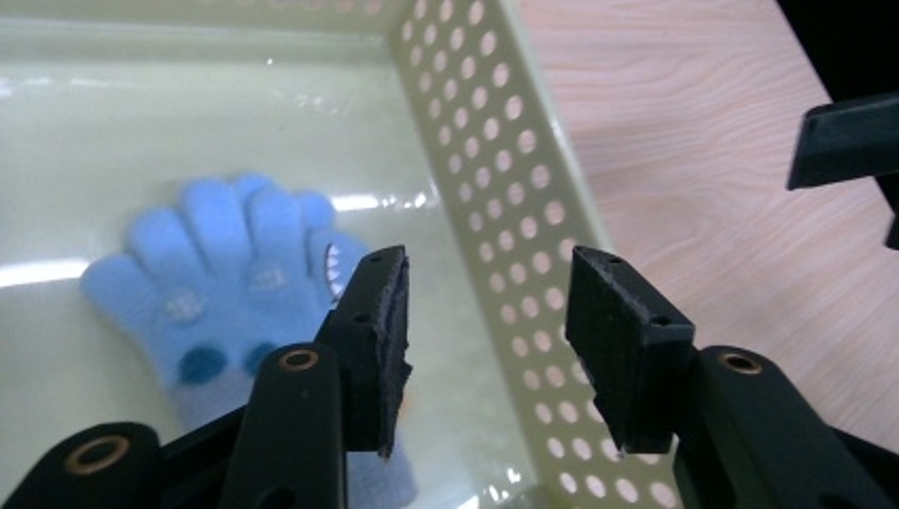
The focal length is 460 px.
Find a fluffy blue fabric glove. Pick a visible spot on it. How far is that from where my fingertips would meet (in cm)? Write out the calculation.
Where the fingertips would meet: at (488, 285), depth ≈ 11.4 cm
Fluffy blue fabric glove: at (223, 287), depth ≈ 16.0 cm
Ahead = object depth − fingertip depth = 16.0 − 11.4 = 4.6 cm
Right of the fingertips ≈ -8.8 cm
Down from the fingertips ≈ 0.4 cm
Total distance = √(ahead² + right² + down²) = √(4.6² + (-8.8)² + 0.4²) = 9.9 cm
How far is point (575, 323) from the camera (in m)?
0.100
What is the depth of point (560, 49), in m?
0.321
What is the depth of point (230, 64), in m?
0.208
